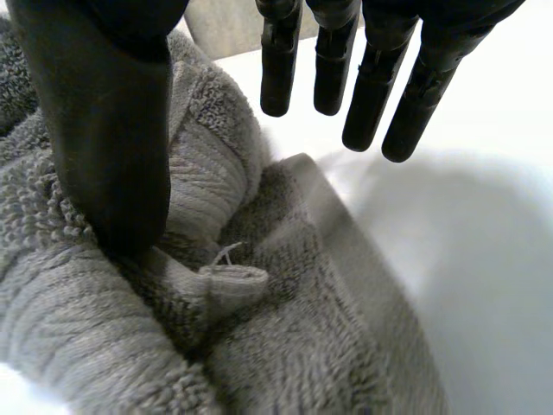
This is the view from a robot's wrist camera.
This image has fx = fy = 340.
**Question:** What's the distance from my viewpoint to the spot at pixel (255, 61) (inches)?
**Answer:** 27.2 in

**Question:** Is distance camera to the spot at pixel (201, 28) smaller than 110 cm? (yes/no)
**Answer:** yes

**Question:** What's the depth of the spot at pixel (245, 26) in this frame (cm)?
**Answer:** 74.8 cm

